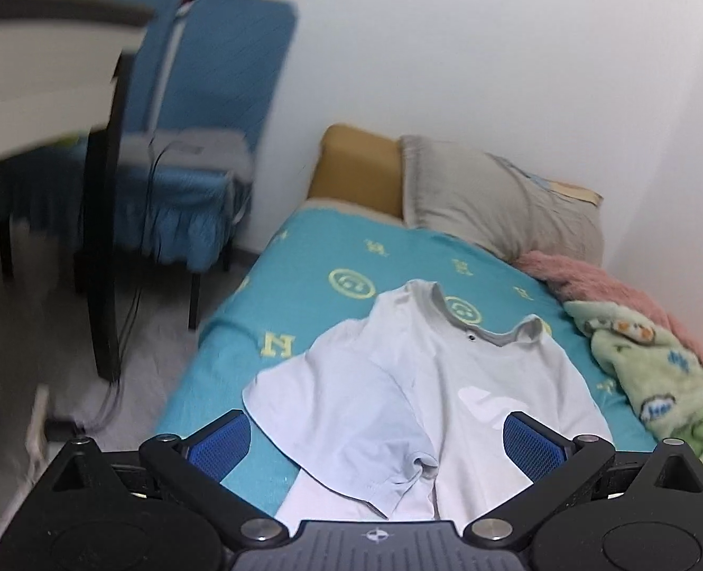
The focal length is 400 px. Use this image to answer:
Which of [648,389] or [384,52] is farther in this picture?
[384,52]

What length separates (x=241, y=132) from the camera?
1.10 metres

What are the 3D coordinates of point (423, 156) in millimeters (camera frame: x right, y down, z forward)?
(184, -343, 996)

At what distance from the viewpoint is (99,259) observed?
61.5cm

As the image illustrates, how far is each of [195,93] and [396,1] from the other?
2.141 ft

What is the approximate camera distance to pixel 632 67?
3.020ft

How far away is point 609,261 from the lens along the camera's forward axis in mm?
1244

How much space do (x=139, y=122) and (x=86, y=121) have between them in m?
0.72

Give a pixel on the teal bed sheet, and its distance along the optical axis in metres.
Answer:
[321,264], 0.656 metres

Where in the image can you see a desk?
(30, 68)

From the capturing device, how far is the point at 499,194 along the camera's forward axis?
973mm

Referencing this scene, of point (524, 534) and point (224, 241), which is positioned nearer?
point (524, 534)

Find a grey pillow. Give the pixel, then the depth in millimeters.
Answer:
[501,200], 972 millimeters

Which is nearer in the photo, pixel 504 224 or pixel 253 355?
pixel 253 355

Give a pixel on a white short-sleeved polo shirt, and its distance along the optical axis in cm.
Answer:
[406,401], 40.1 cm

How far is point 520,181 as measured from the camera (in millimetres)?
1000

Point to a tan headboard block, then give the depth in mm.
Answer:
(359, 168), 1027 mm

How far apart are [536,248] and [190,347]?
95.6cm

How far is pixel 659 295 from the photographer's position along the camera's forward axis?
965 mm

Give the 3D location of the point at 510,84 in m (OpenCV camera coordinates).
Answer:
(0.466, -0.621, 1.019)

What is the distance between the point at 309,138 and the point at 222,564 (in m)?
1.21

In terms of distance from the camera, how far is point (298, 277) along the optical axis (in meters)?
0.60
